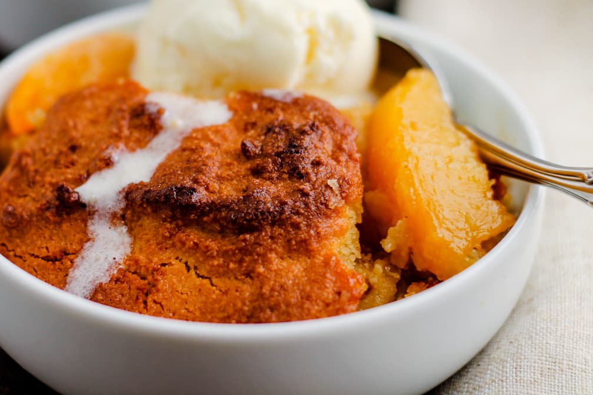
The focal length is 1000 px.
the vanilla ice cream scoop @ 256,23 camera distance:
24.3 cm
required jaw opening for the sliced peach @ 428,181:
2.6 cm
the golden brown cobbler crust @ 196,208 z distance from camera:
19.9 cm
